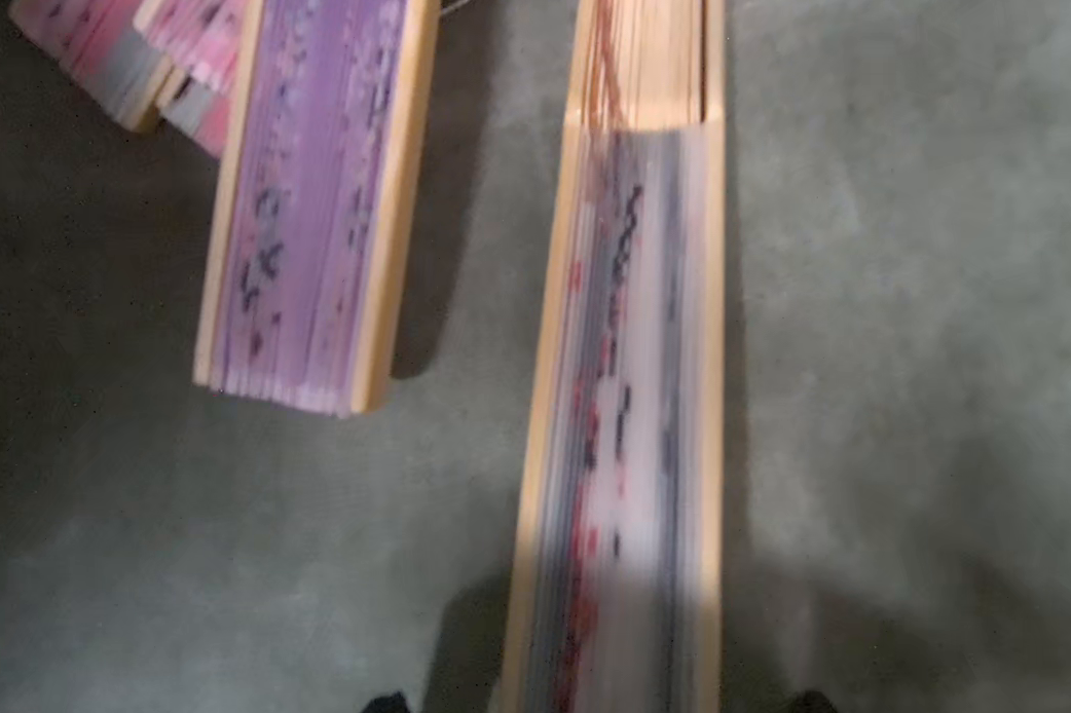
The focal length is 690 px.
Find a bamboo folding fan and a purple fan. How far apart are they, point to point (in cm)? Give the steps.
Bamboo folding fan: pixel (617, 476), depth ≈ 9.8 cm
Purple fan: pixel (319, 101), depth ≈ 10.1 cm
Difference across the image ≈ 6.7 cm
Depth difference = 10.1 - 9.8 = 0.3 cm
Straight-line distance = sqrt(difference across the image^2 + depth difference^2) = sqrt(6.7^2 + 0.3^2) = 6.7 cm
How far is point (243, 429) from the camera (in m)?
0.112
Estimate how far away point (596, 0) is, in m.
0.119
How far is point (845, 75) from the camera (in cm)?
11.6
